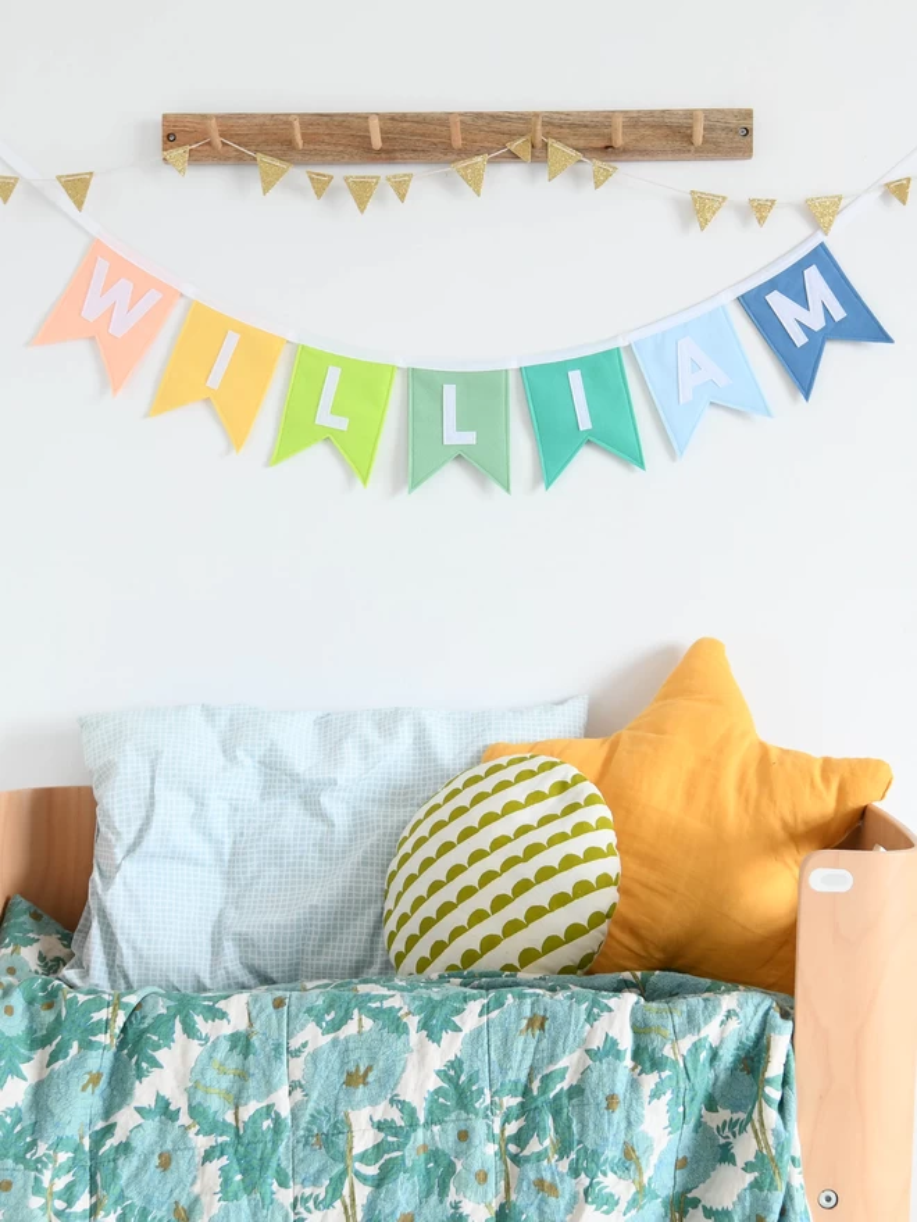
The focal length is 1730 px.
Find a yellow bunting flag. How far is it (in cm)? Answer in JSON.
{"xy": [220, 370], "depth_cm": 181.3}
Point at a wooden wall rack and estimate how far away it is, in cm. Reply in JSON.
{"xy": [463, 134], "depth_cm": 176.1}
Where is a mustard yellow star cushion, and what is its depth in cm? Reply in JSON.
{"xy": [710, 828], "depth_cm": 159.2}
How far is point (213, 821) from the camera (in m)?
1.742
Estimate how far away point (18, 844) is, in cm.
177.8
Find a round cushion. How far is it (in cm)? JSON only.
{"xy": [505, 872], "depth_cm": 158.4}
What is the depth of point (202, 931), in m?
1.707
